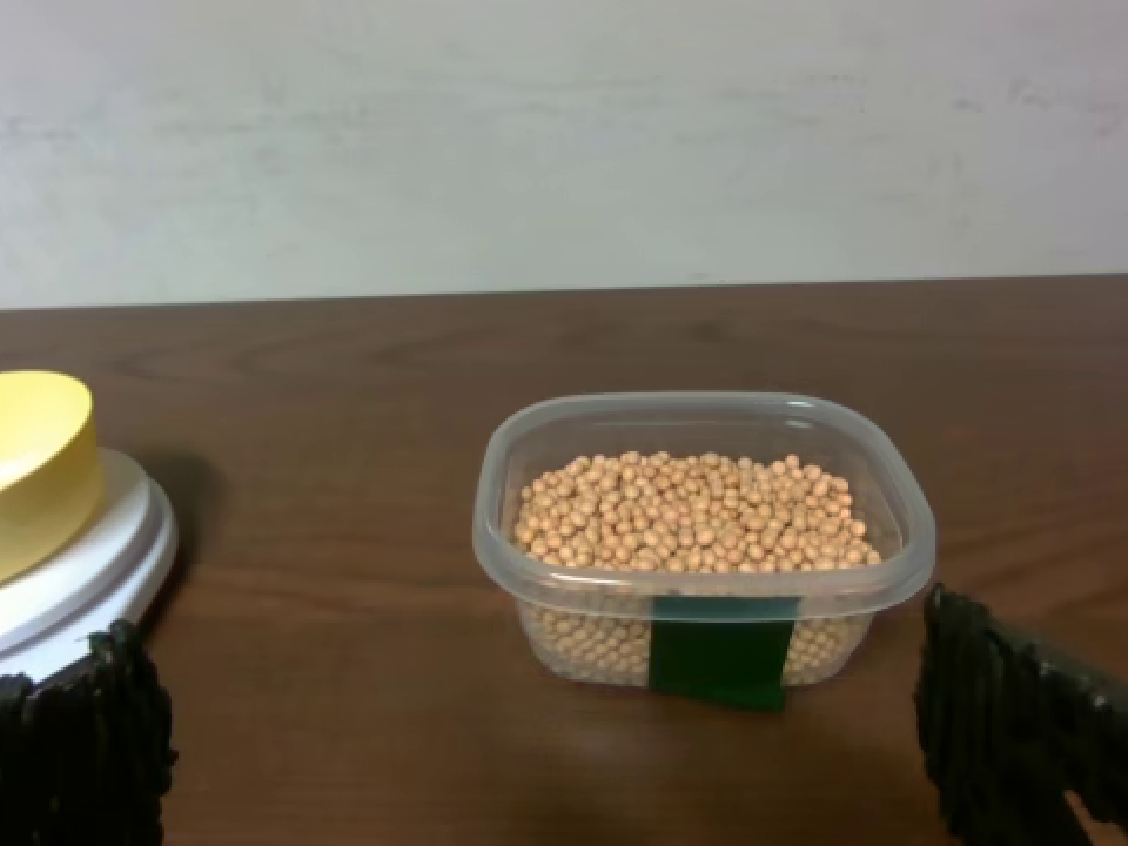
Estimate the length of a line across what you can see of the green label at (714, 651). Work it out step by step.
Real size: about 4.6 cm
Opposite edges: (650, 648), (787, 655)
Size in the image = sqrt((787 - 650)^2 + (655 - 648)^2) = 137 px
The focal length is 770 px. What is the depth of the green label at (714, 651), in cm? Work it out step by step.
Distance from the camera = focal length * real size / size in the image = 770 * 4.6 / 137 = 25.9 cm
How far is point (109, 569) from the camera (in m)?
0.317
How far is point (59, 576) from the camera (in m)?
0.309
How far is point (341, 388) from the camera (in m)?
0.506
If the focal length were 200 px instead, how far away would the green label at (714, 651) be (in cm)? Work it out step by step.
Distance from the camera = focal length * real size / size in the image = 200 * 4.6 / 137 = 6.7 cm
